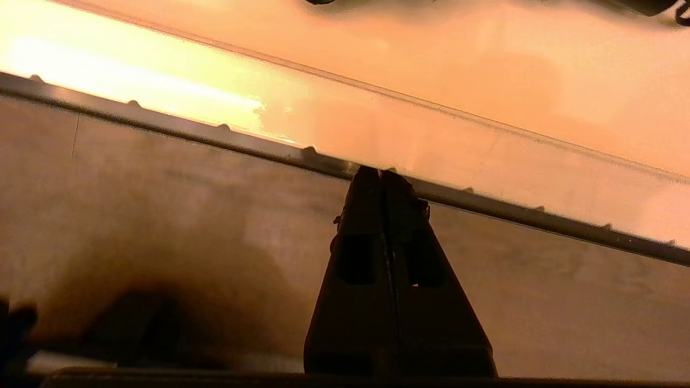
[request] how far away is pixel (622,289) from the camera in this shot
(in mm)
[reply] 569 millimetres
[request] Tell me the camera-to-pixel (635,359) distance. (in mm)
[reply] 589 millimetres
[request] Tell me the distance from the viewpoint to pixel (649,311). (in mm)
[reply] 580 millimetres
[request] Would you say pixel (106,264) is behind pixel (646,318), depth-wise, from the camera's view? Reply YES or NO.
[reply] NO
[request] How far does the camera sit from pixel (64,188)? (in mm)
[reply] 471 millimetres
